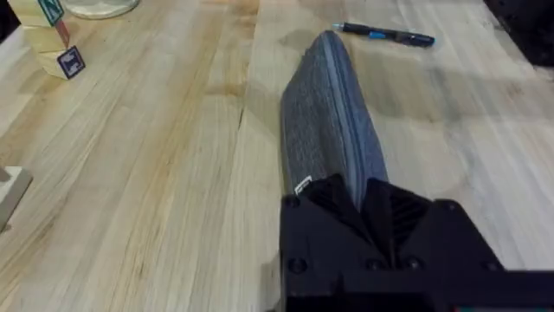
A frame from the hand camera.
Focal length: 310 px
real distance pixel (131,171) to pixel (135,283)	10 cm.
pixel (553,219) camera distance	28 cm.
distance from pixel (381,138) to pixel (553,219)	16 cm.
